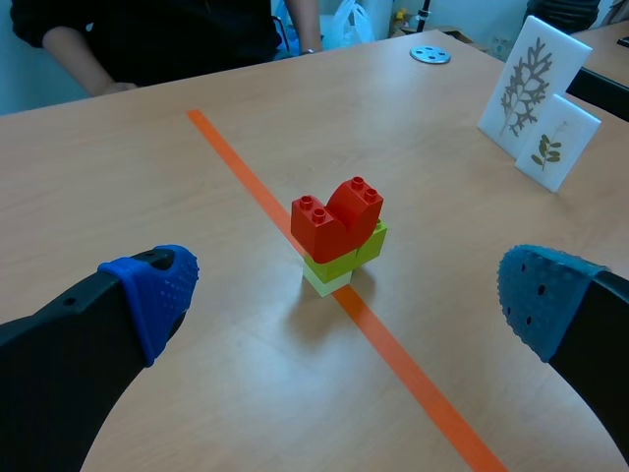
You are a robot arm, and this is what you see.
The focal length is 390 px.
(1) Estimate the true distance between the small card located at (x=557, y=143) and the large card located at (x=528, y=83).
A) 1.9 inches
B) 3.2 inches
Solution: B)
(2) Which one is closer to the lens, point (x=49, y=329) or the large card located at (x=528, y=83), in this image?
A) point (x=49, y=329)
B) the large card located at (x=528, y=83)
Solution: A)
(3) distance from point (x=391, y=447) to point (x=308, y=419)?
A) 7.5 inches
B) 4.2 inches
C) 1.4 inches
D) 2.4 inches
Solution: D)
(4) what is distance of the small card located at (x=557, y=143) to the camera
A) 17.3 inches
B) 34.1 inches
Solution: A)
(5) Where along the depth axis is point (x=2, y=125), counting from the camera?
A) 6.4 inches
B) 18.7 inches
C) 10.9 inches
Solution: B)
(6) does point (x=308, y=419) exceed 8 inches in distance from the camera
A) Yes
B) No
Solution: A)
